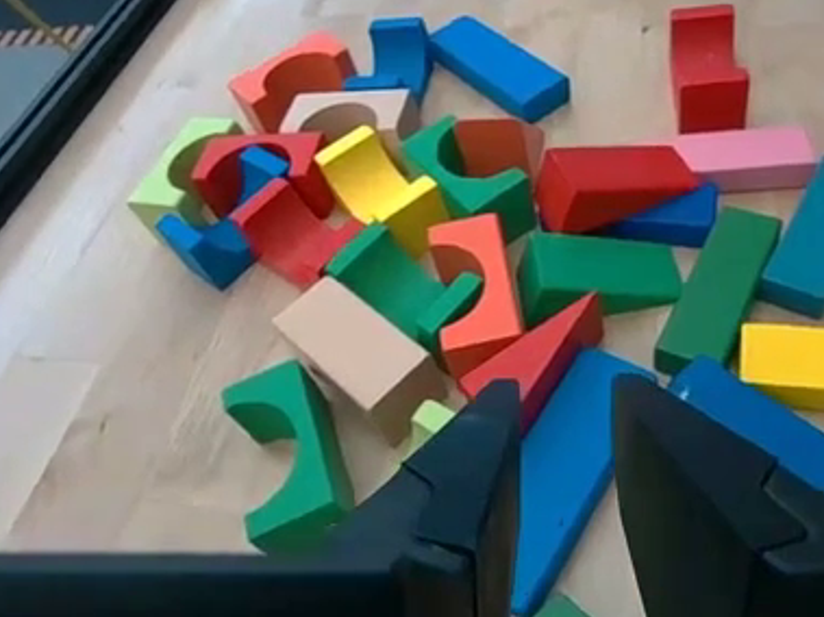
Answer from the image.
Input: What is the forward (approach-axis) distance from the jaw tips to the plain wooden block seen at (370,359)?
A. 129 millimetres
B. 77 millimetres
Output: A
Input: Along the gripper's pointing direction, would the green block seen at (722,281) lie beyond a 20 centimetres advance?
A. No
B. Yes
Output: A
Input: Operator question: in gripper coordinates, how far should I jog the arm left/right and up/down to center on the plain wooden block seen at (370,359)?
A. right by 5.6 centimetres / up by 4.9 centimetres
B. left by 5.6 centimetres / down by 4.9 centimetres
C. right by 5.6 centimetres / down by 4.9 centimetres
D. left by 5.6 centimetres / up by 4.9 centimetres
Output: B
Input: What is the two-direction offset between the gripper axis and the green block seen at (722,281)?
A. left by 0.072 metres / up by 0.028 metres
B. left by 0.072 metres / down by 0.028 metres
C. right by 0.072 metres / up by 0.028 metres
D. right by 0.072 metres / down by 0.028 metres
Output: D
